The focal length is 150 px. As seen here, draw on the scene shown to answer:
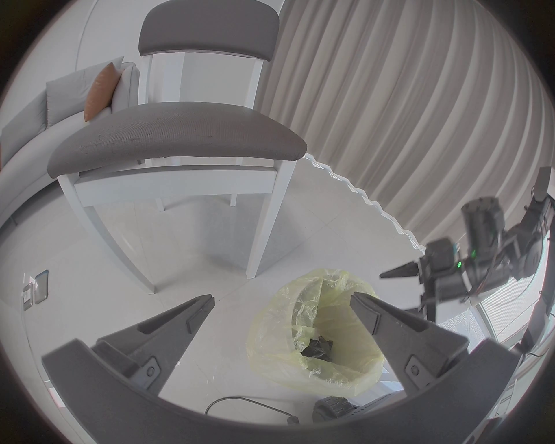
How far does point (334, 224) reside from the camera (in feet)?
2.758

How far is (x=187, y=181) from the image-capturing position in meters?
0.176

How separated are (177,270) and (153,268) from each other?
0.299 ft

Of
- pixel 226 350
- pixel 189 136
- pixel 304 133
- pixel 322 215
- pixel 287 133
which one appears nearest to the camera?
pixel 189 136

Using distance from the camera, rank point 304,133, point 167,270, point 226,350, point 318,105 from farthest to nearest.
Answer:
1. point 304,133
2. point 318,105
3. point 167,270
4. point 226,350

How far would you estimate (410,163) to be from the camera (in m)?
0.891

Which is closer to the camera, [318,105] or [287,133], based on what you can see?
[287,133]

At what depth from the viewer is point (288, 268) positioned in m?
0.564

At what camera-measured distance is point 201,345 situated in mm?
310

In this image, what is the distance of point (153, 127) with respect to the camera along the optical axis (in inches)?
5.13

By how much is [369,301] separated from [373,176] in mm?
1425

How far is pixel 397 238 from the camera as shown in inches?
37.53

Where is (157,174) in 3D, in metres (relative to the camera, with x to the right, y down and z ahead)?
(-0.149, -0.059, 0.150)

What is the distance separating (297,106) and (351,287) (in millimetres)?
1768

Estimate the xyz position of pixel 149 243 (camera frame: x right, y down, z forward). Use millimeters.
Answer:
(-496, 80, 460)

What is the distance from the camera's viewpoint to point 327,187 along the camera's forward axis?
3.796 feet

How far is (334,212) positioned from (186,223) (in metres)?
0.825

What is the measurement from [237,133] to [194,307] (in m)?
0.179

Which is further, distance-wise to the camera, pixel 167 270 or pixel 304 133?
pixel 304 133

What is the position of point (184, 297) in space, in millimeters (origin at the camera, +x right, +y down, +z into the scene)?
(-291, 231, 387)

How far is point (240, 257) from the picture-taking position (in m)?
0.542

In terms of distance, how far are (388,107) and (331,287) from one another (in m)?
1.434
